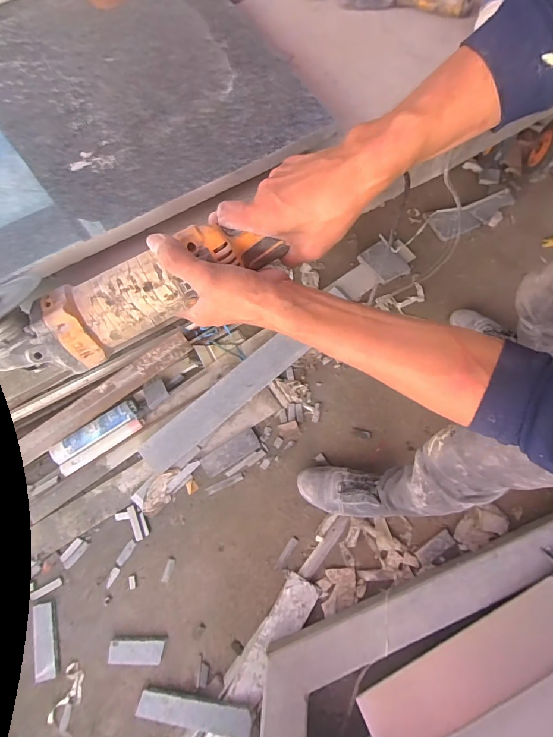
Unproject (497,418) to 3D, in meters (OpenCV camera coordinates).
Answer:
(0.174, 0.039, 0.291)

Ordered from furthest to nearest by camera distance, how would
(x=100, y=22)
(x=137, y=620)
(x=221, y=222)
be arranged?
1. (x=137, y=620)
2. (x=100, y=22)
3. (x=221, y=222)

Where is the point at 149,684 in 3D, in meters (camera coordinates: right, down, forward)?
(-0.321, 0.800, 0.935)

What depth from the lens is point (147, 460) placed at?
1.048 metres

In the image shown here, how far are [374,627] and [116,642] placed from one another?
0.644 meters

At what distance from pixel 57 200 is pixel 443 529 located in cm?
113.6

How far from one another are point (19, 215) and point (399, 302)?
1.091m

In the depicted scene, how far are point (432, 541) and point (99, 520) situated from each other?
0.928 meters

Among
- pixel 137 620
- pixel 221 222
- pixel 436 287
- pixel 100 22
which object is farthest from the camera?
pixel 436 287

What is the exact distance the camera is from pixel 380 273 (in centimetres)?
126.0

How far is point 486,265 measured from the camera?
1.295 m

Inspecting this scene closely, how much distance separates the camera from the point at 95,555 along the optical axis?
1015 mm

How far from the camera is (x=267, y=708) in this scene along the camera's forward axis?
80.5 centimetres

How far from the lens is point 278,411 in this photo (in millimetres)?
1124

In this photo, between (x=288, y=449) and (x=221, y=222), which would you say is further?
(x=288, y=449)

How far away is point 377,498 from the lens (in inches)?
35.96

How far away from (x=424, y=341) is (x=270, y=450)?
2.756 ft

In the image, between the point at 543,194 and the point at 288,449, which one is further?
the point at 543,194

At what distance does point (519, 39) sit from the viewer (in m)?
0.252

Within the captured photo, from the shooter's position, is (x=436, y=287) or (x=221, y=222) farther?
(x=436, y=287)

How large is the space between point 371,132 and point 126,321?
266 millimetres

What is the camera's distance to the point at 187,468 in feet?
3.504

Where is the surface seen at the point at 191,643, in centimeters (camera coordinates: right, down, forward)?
(-21.9, 71.1, 95.7)
